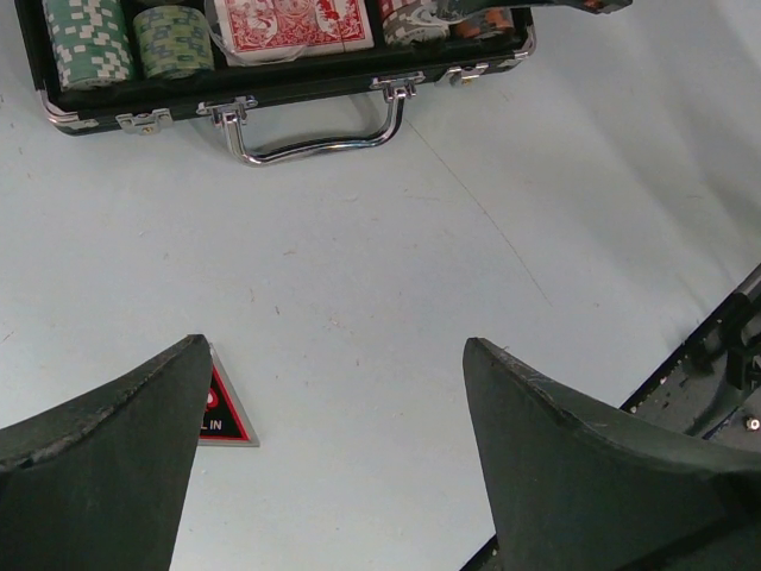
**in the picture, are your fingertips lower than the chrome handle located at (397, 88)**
Yes.

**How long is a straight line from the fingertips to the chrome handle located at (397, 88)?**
About 21.6 cm.

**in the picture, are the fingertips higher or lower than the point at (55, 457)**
Higher.

